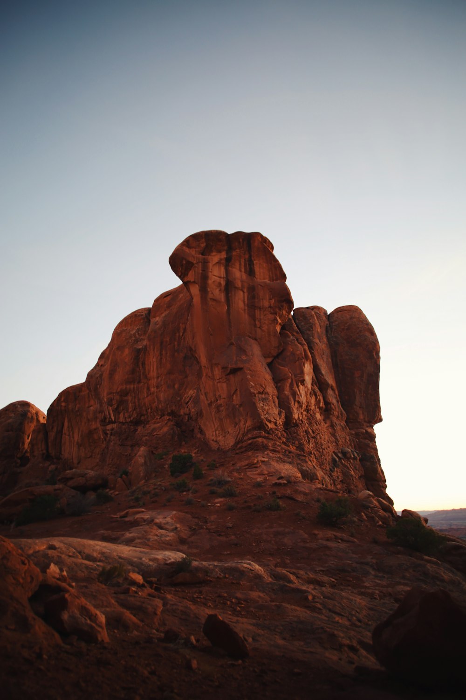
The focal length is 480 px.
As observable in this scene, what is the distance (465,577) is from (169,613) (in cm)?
972

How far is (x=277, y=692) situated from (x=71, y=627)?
7.78ft

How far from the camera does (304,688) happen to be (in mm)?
5527

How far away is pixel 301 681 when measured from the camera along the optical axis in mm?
5695

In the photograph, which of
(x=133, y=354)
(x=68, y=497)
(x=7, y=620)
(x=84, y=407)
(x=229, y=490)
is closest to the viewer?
(x=7, y=620)

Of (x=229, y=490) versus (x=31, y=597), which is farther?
(x=229, y=490)

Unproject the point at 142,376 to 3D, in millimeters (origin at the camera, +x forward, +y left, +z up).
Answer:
(30641, 5745, -1669)

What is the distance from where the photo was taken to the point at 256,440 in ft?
71.7

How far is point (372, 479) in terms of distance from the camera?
31.2 m

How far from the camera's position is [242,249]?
85.7ft

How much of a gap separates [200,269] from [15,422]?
25.1 meters

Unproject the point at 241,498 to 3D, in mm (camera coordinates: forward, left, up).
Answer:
(17781, -317, -5442)

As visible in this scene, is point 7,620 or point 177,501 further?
point 177,501

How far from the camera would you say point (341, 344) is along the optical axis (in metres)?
34.4

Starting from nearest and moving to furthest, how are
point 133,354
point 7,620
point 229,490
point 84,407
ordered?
point 7,620 < point 229,490 < point 133,354 < point 84,407

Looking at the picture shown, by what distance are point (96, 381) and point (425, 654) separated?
1265 inches

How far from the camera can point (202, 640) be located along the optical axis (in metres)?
6.33

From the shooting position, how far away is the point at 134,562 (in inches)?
378

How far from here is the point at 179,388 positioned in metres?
28.4

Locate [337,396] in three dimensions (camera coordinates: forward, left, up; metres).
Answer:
(31.77, -6.84, -3.08)

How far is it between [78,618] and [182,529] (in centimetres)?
962

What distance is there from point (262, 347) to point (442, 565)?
14.2 metres

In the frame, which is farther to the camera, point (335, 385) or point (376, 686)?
point (335, 385)
